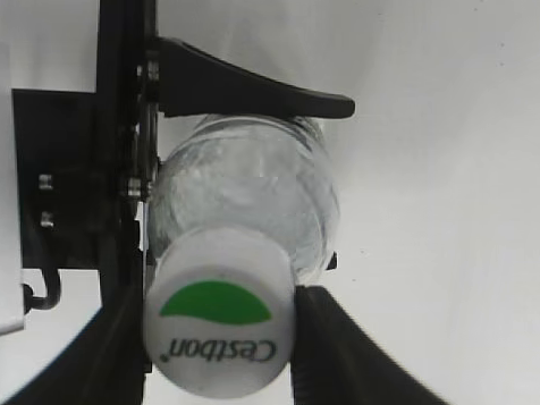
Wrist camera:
(1) how far should the hand go to the side and up or down to be in front of the bottle at x=244, y=209
(in inches)
Solution: right 0.3 in, up 0.3 in
(2) How would you describe where the white cap is, relative to the fingers, on all three gripper axes, in inches?
Solution: left 0.0 in, up 0.5 in, back 0.4 in
(3) After a 2.7 in push forward along its pointing axis, is the end effector still shy of the bottle at x=244, y=209?
1. Yes 2. No
Solution: 2.
